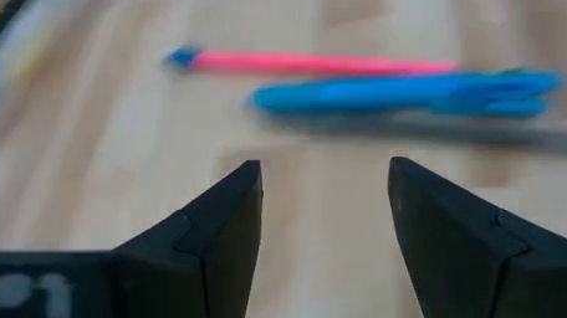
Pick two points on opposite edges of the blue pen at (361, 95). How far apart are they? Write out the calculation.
Actual span ≈ 12.9 cm
Edges: (254, 95), (541, 95)
Apparent span = 541 − 254 = 287 px
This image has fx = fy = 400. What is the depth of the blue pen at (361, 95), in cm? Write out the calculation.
Distance from the camera = focal length × actual span ÷ apparent span = 400 × 12.9 ÷ 287 = 18.0 cm
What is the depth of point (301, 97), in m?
0.198
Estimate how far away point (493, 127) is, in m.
0.166
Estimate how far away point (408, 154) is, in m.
0.175
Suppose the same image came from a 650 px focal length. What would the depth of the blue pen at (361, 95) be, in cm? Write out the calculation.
Distance from the camera = focal length × actual span ÷ apparent span = 650 × 12.9 ÷ 287 = 29.2 cm
